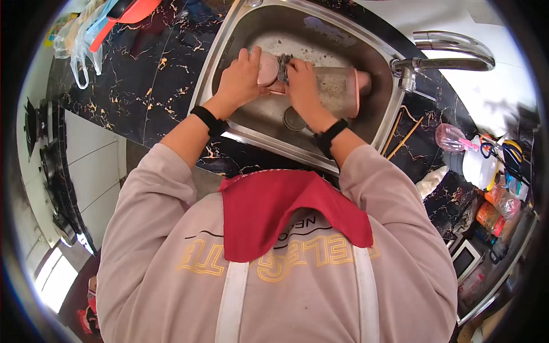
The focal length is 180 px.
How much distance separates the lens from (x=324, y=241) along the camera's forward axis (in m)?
0.17

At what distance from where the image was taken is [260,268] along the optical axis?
15.0cm

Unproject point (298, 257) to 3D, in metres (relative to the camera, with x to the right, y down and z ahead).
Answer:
(0.019, 0.082, 0.151)

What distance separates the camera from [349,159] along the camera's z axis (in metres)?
0.30

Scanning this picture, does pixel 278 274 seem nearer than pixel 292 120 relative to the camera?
Yes

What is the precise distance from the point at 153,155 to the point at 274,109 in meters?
0.43

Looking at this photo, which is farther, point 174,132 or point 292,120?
point 292,120

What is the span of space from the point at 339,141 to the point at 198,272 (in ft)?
1.00

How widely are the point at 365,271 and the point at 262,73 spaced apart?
38.5cm

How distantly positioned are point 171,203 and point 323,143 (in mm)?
326

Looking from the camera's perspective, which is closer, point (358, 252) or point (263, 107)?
point (358, 252)

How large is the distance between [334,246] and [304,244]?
0.104 feet

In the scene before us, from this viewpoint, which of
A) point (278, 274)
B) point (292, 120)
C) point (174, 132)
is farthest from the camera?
point (292, 120)

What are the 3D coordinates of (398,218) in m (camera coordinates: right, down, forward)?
(0.154, 0.062, 0.181)

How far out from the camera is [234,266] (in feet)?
0.48

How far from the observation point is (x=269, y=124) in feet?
1.82

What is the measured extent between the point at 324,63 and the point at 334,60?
0.135ft

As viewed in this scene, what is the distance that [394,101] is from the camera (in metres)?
0.37

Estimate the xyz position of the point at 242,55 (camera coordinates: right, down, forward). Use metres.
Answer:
(-0.075, -0.240, 0.306)

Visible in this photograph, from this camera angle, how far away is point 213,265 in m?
0.14

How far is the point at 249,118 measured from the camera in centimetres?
54.0

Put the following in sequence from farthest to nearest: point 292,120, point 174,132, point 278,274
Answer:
point 292,120
point 174,132
point 278,274

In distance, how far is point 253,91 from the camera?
1.068ft
